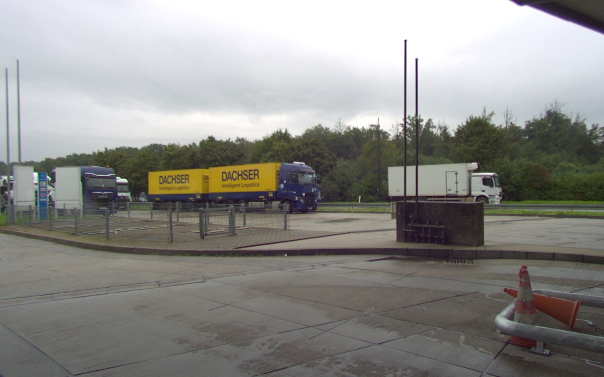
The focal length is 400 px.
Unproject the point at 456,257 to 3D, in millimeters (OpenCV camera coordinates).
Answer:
(3530, 1532, 8948)

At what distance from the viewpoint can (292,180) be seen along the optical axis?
30468 millimetres

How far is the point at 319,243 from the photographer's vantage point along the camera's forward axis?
420 inches

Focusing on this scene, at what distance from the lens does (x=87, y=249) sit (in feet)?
38.9

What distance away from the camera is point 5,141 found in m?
27.5

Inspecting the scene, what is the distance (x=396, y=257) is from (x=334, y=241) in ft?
7.58

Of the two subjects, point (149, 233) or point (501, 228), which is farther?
point (501, 228)

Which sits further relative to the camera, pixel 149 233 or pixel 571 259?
pixel 149 233

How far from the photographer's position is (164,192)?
130 feet

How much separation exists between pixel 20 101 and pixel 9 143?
3.49m

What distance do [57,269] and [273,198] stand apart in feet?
76.9

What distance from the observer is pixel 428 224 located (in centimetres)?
1011

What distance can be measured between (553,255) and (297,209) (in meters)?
23.0

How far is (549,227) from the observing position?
52.1 ft

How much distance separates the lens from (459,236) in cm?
960

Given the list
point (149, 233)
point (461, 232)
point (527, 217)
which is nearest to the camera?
point (461, 232)

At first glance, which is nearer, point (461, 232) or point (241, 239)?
point (461, 232)

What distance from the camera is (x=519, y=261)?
809 cm

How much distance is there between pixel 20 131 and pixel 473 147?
39.7 metres

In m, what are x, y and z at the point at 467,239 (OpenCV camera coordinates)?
(3.99, 1.19, 9.46)

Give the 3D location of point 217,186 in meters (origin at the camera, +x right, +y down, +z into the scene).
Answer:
(-7.49, -0.18, 35.69)

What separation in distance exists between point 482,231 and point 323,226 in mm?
9814

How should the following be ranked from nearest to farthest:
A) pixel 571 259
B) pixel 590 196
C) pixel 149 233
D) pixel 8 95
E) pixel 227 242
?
pixel 571 259 < pixel 227 242 < pixel 149 233 < pixel 8 95 < pixel 590 196
